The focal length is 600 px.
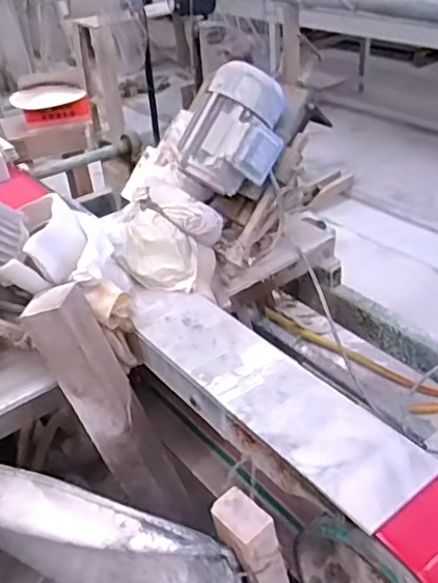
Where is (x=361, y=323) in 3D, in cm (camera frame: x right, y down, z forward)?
(37.1, 8.3, 155.1)

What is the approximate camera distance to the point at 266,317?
209.0 centimetres

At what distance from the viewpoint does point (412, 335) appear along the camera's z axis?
4.746 ft

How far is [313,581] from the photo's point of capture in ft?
2.876

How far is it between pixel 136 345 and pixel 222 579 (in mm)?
413

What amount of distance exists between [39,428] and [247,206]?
851 mm

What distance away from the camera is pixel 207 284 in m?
1.163

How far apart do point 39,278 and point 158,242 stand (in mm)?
249

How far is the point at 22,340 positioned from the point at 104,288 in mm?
160

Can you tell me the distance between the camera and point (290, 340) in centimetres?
187.8

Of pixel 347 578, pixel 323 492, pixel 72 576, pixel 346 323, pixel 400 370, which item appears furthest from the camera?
pixel 400 370

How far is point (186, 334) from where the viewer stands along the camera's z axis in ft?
3.360

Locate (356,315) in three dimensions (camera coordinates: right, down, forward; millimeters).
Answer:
(361, 65, 1566)

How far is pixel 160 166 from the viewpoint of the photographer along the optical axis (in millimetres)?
1432

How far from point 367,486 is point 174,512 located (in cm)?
46.9

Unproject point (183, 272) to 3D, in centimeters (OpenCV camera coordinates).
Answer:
(-6.8, -3.6, 113.3)

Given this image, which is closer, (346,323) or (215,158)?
(215,158)

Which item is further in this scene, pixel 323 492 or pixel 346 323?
pixel 346 323

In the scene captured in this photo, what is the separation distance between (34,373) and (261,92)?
2.194ft

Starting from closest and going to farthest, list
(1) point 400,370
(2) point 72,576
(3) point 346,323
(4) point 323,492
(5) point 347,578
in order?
(4) point 323,492 < (5) point 347,578 < (2) point 72,576 < (3) point 346,323 < (1) point 400,370

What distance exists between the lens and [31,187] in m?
1.603

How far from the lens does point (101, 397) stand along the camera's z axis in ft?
3.266
